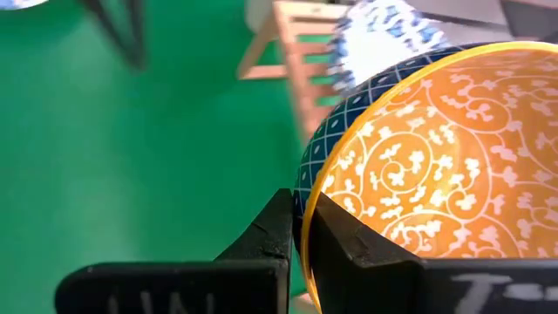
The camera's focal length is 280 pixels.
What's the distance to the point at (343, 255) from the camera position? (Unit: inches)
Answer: It's 2.4 in away.
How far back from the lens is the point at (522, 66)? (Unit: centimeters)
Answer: Looks like 9.8 cm.
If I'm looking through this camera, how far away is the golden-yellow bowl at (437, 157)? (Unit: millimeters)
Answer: 133 mm from the camera.
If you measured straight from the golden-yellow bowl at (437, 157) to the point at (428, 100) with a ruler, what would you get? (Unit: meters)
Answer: Roughly 0.030 m in a straight line.
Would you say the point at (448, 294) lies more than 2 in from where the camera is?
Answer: No
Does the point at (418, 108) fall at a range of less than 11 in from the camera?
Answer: Yes
